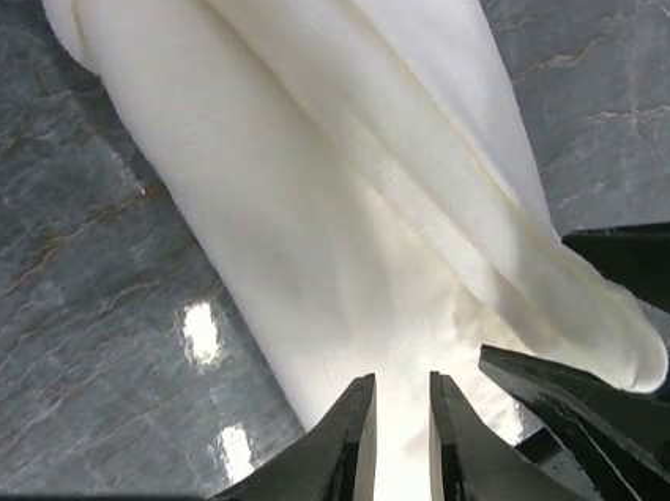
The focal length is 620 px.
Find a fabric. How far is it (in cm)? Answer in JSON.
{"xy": [309, 84], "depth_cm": 14.4}
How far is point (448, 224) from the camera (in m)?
0.173
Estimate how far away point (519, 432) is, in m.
0.282
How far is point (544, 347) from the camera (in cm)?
20.0
